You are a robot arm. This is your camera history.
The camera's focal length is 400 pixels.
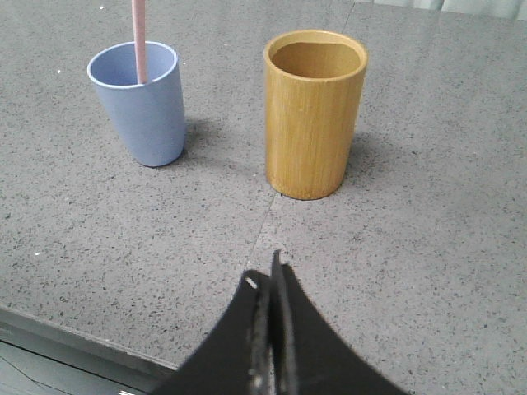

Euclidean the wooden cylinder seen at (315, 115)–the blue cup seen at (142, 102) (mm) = 150
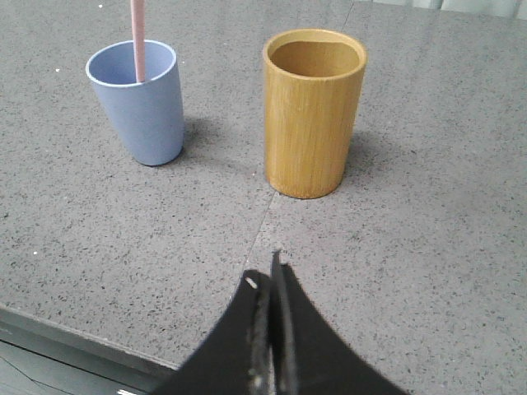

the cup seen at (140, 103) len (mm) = 119
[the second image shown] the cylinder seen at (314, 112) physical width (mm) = 76
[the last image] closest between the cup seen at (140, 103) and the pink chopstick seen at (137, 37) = pink chopstick
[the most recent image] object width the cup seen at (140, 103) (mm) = 73
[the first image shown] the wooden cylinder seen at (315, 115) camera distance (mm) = 318
